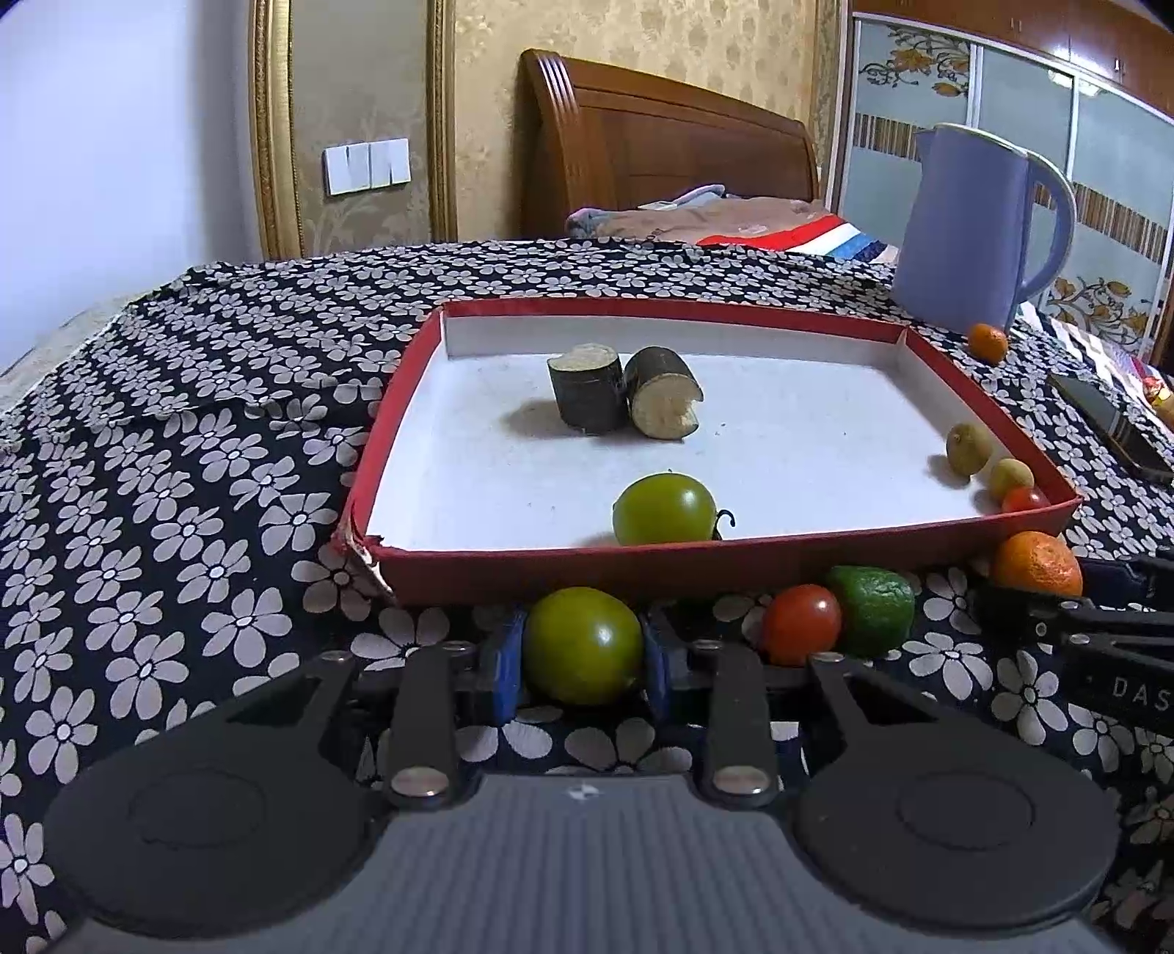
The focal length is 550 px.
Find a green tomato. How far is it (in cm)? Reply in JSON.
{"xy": [580, 641], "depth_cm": 13.1}
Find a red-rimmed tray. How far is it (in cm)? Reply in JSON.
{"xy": [478, 498], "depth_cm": 22.1}
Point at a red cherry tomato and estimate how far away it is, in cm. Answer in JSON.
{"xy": [1021, 498], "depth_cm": 20.7}
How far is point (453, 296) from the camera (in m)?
0.433
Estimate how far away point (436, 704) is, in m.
0.079
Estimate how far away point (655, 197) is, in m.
1.360
